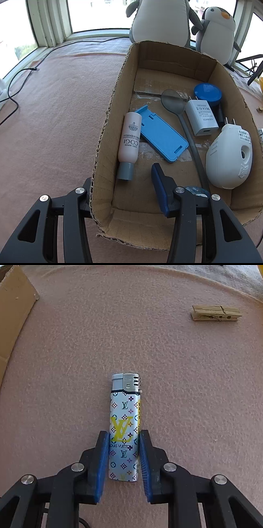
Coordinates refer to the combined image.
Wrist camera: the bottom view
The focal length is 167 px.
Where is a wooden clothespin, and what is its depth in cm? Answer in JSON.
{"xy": [217, 314], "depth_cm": 13.3}
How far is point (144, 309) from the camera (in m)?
0.152
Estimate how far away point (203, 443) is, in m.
0.120
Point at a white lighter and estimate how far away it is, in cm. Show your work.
Position in the image: (124, 421)
Edge pixels: (109, 427), (140, 427)
Size in pixels = 140 − 109 = 31 px
Physical size ≈ 2.2 cm
Depth = focal length × physical size ÷ size in pixels = 167 × 2.2 ÷ 31 = 11.9 cm
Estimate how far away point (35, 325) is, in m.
0.161
